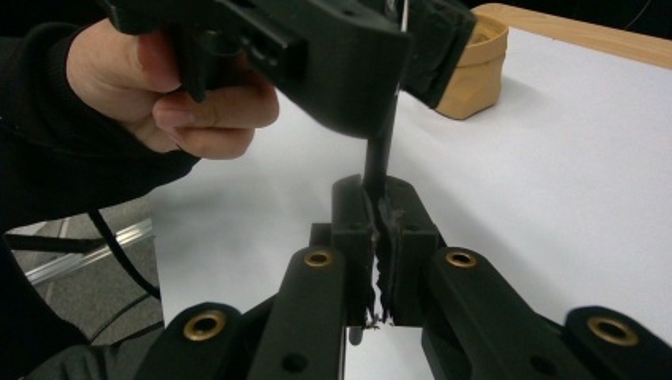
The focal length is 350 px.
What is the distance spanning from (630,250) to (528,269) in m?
0.062

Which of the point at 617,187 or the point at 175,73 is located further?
the point at 617,187

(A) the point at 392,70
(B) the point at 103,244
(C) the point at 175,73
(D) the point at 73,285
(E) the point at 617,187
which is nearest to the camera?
(A) the point at 392,70

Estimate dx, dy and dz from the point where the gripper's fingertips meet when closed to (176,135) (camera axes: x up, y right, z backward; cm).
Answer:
(3.4, -8.4, -5.0)

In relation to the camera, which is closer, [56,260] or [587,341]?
[587,341]

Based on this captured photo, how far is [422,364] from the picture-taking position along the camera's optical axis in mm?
195

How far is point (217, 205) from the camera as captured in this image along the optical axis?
1.085ft

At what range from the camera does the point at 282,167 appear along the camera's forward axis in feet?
1.147

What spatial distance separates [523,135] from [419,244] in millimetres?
285

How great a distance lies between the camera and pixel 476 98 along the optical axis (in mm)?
324

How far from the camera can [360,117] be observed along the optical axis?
81mm

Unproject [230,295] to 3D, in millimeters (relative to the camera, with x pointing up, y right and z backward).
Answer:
(-78, -77, -256)

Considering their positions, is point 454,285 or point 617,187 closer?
point 454,285

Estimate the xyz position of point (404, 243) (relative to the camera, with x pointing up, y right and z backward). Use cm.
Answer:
(-1.1, 1.5, -7.4)

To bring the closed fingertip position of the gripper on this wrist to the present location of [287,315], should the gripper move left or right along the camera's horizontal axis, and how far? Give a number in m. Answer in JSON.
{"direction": "left", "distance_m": 0.017}

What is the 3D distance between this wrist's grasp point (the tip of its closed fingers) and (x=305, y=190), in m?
0.210

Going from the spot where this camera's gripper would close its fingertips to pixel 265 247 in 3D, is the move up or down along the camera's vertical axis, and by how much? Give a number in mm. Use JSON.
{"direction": "down", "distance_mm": 38}

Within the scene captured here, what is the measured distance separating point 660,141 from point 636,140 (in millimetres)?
14

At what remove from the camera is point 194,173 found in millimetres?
375

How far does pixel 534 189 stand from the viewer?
0.866ft

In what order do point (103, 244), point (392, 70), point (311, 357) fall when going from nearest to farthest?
point (311, 357) → point (392, 70) → point (103, 244)

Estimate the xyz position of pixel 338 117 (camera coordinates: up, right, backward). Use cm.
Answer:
(1.7, 0.1, -8.1)

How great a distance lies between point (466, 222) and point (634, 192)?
118mm

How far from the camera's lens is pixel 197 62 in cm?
12.2

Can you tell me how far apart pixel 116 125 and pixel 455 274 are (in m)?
0.184

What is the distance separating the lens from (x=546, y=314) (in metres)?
0.199

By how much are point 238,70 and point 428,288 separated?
0.133 meters
